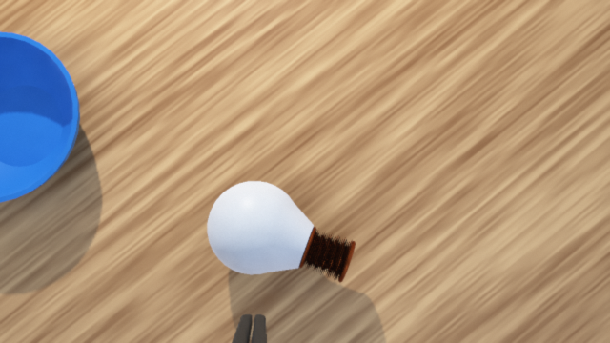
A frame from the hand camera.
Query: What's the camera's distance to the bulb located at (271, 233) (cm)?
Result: approximately 26.2 centimeters
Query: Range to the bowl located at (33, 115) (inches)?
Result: approximately 12.7 inches
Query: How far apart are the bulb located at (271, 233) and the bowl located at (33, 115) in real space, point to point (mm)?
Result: approximately 185 millimeters
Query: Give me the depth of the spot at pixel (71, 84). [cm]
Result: approximately 29.3 centimeters
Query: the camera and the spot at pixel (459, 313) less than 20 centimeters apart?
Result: no
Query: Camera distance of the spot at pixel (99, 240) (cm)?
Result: approximately 31.7 centimeters
